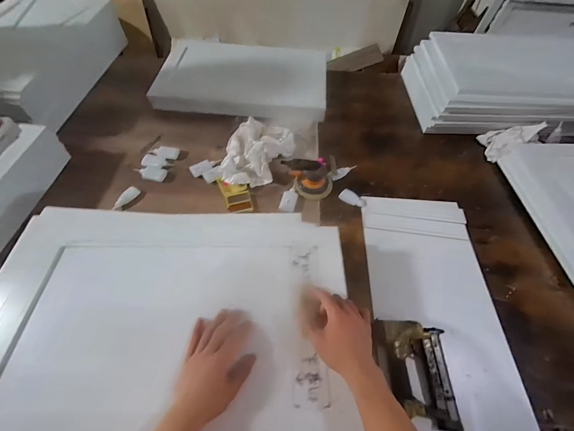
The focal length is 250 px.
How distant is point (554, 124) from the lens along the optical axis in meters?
0.860

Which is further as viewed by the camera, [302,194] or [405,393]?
[302,194]

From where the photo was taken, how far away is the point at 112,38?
3.516ft

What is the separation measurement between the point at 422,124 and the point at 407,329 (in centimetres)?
74.6

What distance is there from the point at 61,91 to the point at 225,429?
112.3 centimetres

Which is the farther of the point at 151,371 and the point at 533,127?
the point at 533,127

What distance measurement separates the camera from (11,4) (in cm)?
91.6

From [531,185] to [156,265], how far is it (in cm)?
109.8

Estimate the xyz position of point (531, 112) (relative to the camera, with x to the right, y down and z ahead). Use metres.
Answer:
(0.802, -0.339, 0.824)

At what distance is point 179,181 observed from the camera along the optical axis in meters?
0.829

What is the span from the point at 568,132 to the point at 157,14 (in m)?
2.650

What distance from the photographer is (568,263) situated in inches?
26.29

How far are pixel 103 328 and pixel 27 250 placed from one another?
26.3cm

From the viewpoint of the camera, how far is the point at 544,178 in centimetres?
77.4

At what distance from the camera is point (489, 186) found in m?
0.820

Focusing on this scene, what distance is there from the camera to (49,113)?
843mm

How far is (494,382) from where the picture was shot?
0.522 meters

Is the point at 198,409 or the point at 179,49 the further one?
the point at 179,49

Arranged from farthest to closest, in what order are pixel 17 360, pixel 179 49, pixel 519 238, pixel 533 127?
1. pixel 179 49
2. pixel 533 127
3. pixel 519 238
4. pixel 17 360

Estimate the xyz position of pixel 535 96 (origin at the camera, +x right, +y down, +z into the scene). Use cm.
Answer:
(103.6, -49.8, 104.8)

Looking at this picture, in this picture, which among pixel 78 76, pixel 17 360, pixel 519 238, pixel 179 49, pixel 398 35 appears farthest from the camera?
pixel 398 35

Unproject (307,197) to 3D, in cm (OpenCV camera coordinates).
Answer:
(6.4, -5.6, 77.2)

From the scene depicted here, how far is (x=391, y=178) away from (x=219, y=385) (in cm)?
77.4
